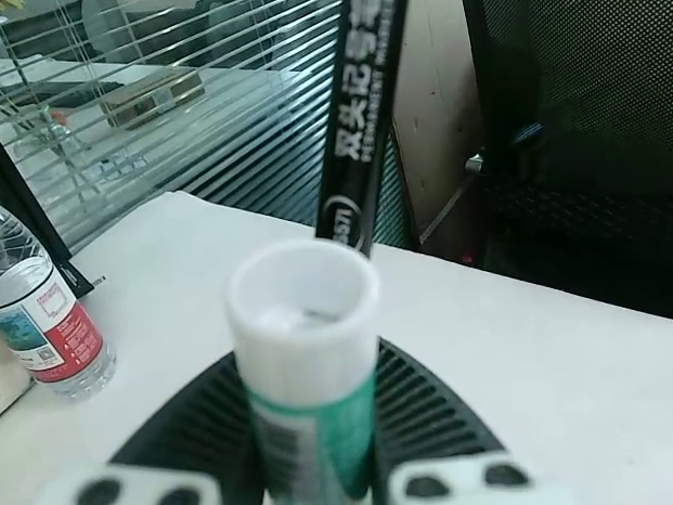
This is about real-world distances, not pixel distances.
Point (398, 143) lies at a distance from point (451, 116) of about 166 mm.
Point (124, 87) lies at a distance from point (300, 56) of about 325 mm.
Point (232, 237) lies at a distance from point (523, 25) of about 427 mm.
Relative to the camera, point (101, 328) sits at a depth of 504 mm.
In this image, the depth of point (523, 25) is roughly 575 mm.
